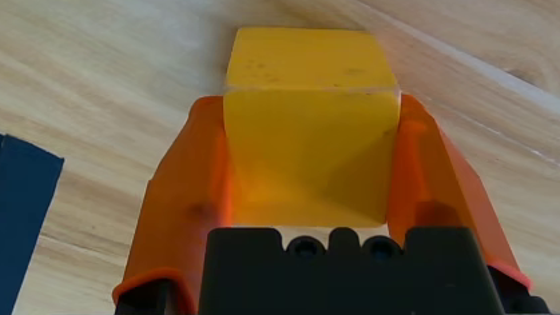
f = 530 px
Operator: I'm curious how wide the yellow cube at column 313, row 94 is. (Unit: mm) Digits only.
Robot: 40
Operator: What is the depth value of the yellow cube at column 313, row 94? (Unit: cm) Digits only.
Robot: 11.8
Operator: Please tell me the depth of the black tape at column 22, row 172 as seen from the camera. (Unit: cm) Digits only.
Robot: 17.2
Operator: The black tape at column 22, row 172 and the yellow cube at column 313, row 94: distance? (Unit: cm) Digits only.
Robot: 11.2
